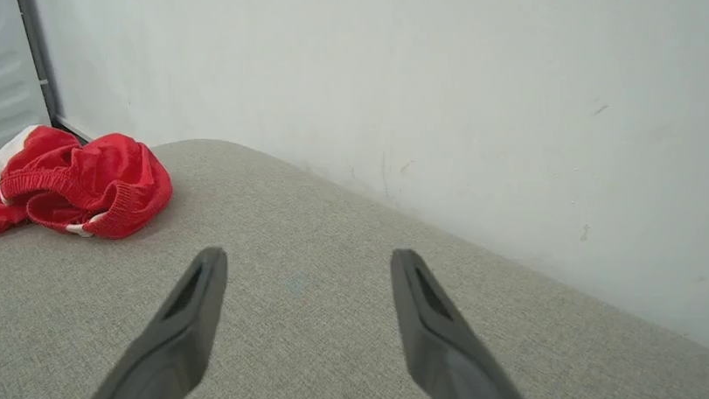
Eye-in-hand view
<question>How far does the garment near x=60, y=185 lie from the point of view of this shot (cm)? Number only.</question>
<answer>34.3</answer>
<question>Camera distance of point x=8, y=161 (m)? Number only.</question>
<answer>0.352</answer>
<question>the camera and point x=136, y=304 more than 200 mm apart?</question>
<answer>yes</answer>
